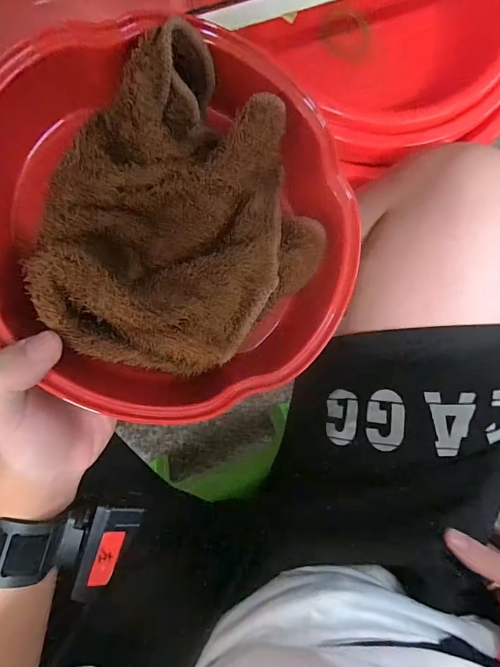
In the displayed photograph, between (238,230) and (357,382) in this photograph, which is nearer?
(238,230)

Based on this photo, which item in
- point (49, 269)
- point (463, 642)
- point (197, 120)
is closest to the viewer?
point (49, 269)

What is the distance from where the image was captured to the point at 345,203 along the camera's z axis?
0.233 m

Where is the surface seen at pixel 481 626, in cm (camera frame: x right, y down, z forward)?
(17.4, 22.1, 30.2)

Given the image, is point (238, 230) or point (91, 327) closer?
point (91, 327)

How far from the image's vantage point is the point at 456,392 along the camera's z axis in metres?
0.311

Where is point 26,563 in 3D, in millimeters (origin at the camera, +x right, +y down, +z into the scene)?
(-127, 130, 226)

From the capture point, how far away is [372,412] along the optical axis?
1.101 feet

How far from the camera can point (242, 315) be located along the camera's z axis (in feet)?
0.686

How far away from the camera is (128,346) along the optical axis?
195 millimetres

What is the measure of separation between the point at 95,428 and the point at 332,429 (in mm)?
204

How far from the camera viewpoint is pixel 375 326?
13.17 inches

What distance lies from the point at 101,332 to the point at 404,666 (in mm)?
268

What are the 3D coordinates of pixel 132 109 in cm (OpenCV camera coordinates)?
(-5.9, -11.3, 20.3)

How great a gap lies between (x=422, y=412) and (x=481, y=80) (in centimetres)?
36.6

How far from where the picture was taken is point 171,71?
20.5 cm

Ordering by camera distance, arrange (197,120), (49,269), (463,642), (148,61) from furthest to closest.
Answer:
(463,642) → (197,120) → (148,61) → (49,269)

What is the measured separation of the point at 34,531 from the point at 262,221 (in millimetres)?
222

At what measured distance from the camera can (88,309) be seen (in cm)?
18.2

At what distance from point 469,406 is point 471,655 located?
16.9 cm

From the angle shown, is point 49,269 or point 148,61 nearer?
point 49,269

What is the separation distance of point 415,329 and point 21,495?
0.292 m

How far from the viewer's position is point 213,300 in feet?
0.663
